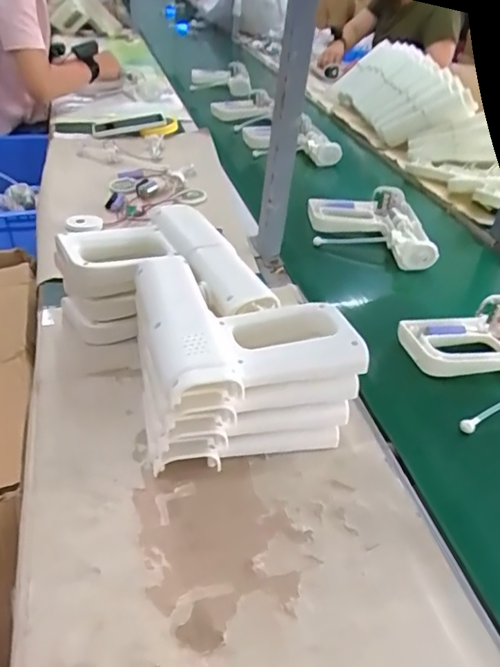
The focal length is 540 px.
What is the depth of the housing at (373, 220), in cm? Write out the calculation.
Edges: (314, 244), (436, 245)
Physical size ≈ 20.9 cm
Size in pixels = √((436 - 314)² + (245 - 244)²) = 122 px
Depth = focal length · physical size / size in pixels = 540 · 20.9 / 122 = 92.5 cm
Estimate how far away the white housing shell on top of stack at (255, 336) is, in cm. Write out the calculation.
Edges: (138, 337), (361, 337)
Physical size ≈ 21.9 cm
Size in pixels = 361 - 138 = 223 px
Depth = focal length · physical size / size in pixels = 540 · 21.9 / 223 = 53.0 cm
